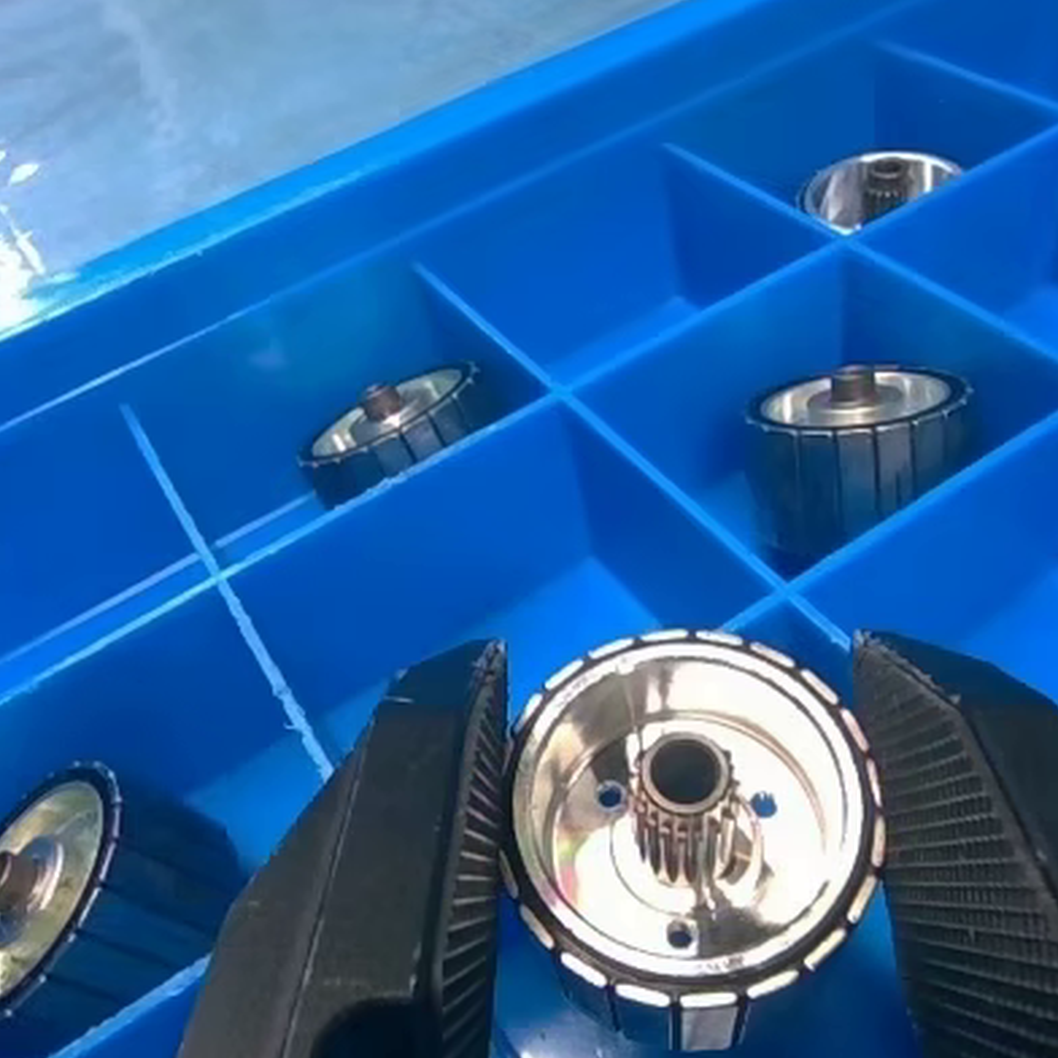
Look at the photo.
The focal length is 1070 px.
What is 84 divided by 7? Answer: 84 divided by 7 is 12.
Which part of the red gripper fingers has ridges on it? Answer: The inner faces, but the fingers are black.
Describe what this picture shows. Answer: A gripper with two ridged fingers holds a round metal part with a toothed center shaft above a compartmented tray containing similar parts.
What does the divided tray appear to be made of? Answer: The tray appears to be made of plastic.
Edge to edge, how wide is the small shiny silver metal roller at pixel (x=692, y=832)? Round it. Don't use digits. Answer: four centimetres
